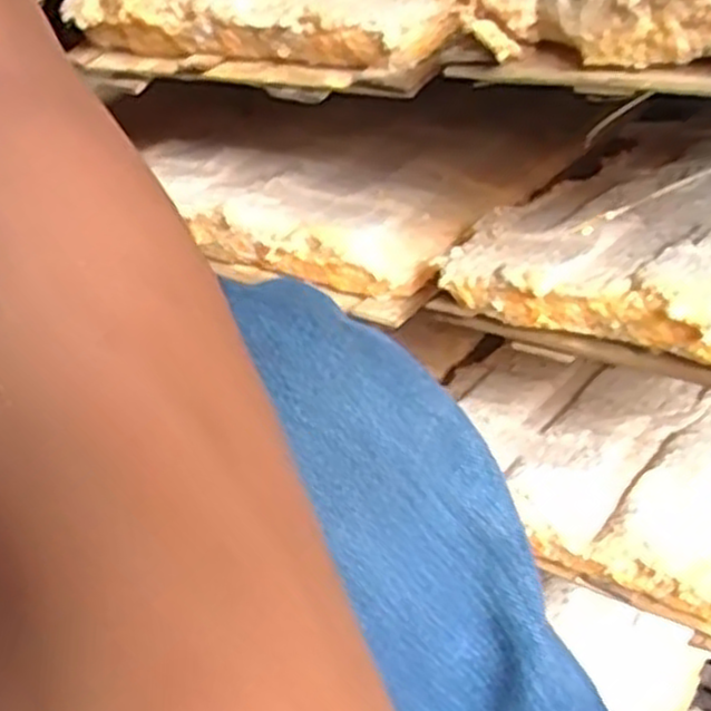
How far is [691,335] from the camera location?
0.34 metres

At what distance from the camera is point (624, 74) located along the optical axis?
12.45 inches

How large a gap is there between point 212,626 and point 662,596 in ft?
1.17

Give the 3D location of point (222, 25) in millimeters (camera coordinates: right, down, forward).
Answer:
(-62, -156, 438)

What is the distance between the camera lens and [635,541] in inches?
15.96

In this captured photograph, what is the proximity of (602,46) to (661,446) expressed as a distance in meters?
0.24

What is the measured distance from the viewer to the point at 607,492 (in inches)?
17.38

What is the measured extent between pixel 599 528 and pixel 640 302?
13.6cm

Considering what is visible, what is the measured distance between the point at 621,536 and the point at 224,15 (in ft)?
1.04

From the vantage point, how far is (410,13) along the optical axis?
402mm

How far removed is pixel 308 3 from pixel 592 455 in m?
0.27

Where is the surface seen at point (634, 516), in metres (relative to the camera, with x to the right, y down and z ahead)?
(0.143, 0.083, 0.416)

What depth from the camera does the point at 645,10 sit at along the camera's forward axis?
0.30 metres

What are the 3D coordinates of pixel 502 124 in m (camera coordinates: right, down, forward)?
(0.106, -0.161, 0.623)

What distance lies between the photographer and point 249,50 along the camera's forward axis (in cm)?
44.3

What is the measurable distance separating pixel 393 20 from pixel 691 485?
0.897ft

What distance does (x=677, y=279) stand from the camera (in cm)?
35.3

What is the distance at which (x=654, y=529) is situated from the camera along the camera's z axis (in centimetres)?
40.8
